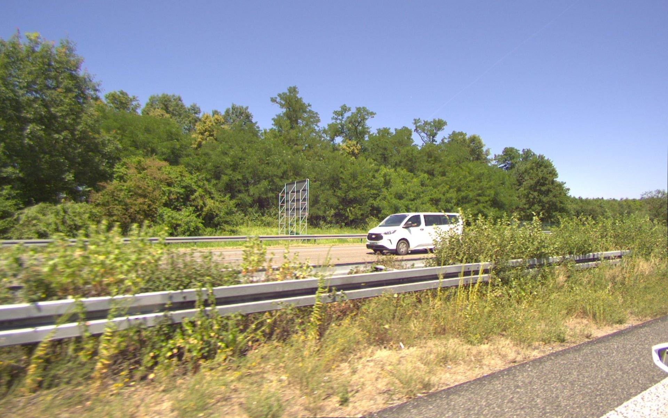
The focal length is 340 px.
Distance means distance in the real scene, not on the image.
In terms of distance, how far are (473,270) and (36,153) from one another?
24681 millimetres

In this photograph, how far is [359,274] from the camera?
166 inches

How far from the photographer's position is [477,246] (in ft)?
18.8

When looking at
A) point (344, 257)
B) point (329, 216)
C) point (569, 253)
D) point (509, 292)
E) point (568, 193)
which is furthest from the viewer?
point (568, 193)

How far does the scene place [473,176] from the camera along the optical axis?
4969 centimetres

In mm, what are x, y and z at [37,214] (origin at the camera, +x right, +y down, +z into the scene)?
(-16866, 132, 19315)

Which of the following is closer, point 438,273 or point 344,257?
point 438,273

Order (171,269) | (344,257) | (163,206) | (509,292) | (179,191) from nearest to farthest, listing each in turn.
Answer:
(171,269)
(509,292)
(344,257)
(163,206)
(179,191)

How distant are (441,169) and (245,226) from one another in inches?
1199

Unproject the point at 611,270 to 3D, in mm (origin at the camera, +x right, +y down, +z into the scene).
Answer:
(5196, 1063, 6483)

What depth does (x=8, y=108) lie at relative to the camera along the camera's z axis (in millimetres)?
21569

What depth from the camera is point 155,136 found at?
30845mm

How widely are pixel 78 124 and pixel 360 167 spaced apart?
26.7m

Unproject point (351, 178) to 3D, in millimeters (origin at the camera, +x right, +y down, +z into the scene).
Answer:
(1694, -3627, 38706)

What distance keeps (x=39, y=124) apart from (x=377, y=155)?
4694 cm

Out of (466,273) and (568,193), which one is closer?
(466,273)

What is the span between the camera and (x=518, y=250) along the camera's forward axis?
6014 millimetres

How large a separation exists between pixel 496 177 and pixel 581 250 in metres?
46.5

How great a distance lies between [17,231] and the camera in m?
18.8

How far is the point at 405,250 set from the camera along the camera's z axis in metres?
17.0

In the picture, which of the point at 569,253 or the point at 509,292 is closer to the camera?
the point at 509,292

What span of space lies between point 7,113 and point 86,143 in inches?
210

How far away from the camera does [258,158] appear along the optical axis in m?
36.7
